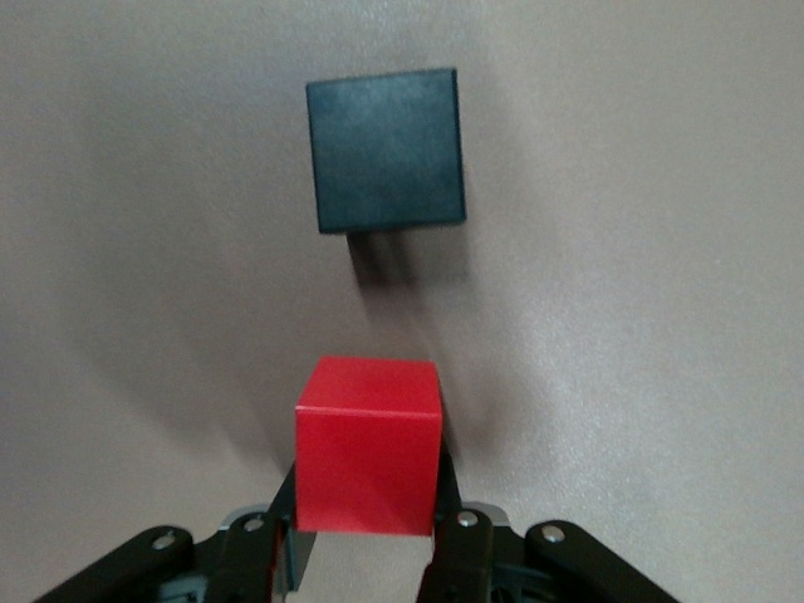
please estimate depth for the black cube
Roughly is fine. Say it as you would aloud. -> ten centimetres
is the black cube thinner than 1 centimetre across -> no
